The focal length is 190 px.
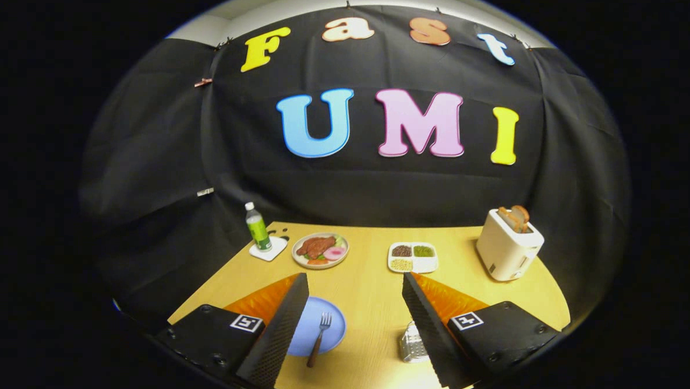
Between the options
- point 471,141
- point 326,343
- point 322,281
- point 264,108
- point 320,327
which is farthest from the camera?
point 264,108

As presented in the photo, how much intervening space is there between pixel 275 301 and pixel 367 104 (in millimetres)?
753

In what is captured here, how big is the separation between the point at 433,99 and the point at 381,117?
0.767 ft

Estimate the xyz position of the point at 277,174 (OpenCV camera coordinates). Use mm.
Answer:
(-310, -109, 835)

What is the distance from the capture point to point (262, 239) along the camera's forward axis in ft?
2.11

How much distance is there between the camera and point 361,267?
1.826 ft

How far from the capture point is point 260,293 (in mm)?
101

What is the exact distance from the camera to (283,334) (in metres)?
0.07

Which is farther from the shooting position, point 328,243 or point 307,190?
point 307,190

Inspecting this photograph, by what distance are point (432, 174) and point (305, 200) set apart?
1.864ft

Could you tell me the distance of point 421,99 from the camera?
2.015ft

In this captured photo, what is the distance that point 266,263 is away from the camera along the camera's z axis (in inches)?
23.17

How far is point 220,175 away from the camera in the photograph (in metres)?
0.89

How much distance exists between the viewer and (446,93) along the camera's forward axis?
58.1 cm

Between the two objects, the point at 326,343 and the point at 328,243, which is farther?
the point at 328,243

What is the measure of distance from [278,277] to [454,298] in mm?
559

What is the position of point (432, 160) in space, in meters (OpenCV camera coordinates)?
(0.346, -0.161, 0.695)

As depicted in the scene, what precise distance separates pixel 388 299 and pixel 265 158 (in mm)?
799

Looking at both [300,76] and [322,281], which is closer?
[322,281]

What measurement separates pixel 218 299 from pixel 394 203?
2.552ft

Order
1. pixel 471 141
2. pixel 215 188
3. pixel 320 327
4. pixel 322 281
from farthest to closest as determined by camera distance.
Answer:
pixel 215 188
pixel 471 141
pixel 322 281
pixel 320 327

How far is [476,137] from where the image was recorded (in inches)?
24.38

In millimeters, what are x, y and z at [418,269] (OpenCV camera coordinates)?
(211, 250, 485)
